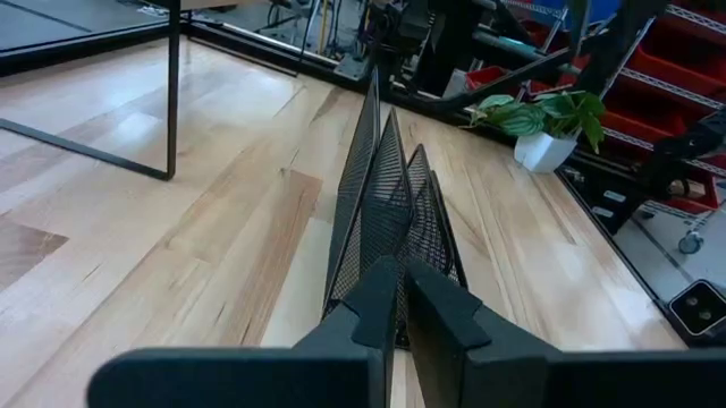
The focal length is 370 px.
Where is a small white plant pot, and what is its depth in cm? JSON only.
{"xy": [542, 152], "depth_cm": 66.1}
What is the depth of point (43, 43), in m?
0.412
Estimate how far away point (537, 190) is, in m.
0.601
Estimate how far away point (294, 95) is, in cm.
54.5
